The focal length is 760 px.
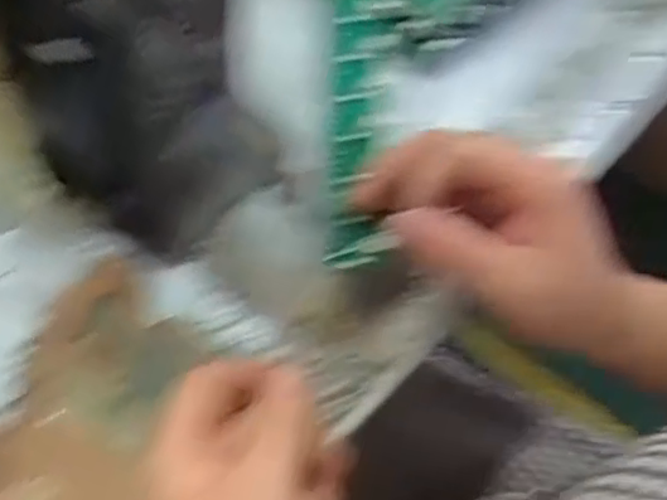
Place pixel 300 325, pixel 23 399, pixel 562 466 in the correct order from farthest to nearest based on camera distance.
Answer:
1. pixel 562 466
2. pixel 300 325
3. pixel 23 399

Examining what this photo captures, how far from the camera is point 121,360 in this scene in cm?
34.1

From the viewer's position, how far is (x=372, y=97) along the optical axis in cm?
36.1

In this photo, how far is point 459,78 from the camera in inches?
17.71

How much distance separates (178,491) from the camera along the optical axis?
24.0 centimetres

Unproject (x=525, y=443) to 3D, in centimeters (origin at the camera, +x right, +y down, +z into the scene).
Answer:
(12.9, 13.3, 51.2)

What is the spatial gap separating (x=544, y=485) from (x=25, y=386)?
13.18 inches

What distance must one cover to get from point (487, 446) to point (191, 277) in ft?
0.842

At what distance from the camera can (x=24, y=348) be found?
0.337 m

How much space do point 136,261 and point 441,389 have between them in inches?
9.75

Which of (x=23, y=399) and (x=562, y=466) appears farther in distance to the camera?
(x=562, y=466)

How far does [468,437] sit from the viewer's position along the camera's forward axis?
20.23 inches

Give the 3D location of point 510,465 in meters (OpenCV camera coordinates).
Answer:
(0.118, 0.146, 0.505)

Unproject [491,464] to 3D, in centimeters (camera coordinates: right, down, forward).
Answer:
(10.6, 14.6, 50.7)

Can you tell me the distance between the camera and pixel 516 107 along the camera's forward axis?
0.457 metres

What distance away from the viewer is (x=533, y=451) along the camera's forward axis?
1.668 ft

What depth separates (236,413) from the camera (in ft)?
0.880

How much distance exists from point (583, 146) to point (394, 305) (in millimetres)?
150

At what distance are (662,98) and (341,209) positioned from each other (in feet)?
0.727

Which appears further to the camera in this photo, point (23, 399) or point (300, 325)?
point (300, 325)

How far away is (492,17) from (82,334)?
0.947ft

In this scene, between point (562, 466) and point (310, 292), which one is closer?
point (310, 292)

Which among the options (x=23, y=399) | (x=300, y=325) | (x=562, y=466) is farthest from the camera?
(x=562, y=466)
